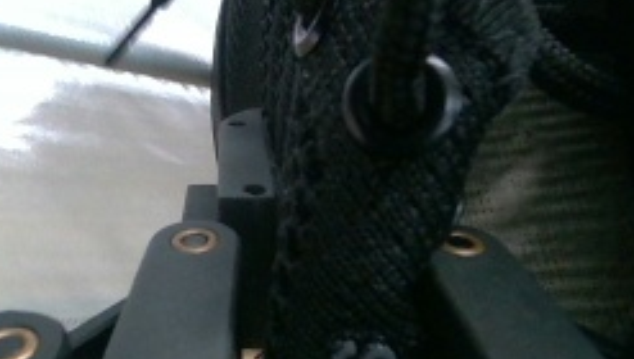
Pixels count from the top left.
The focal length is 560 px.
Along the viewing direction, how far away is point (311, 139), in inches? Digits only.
2.9
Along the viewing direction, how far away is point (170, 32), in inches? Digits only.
22.1
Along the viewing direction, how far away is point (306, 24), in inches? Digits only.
3.1
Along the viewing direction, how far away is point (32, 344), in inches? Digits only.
2.3
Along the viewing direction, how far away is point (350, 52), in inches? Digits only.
2.8
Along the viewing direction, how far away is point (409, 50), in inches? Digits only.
2.5
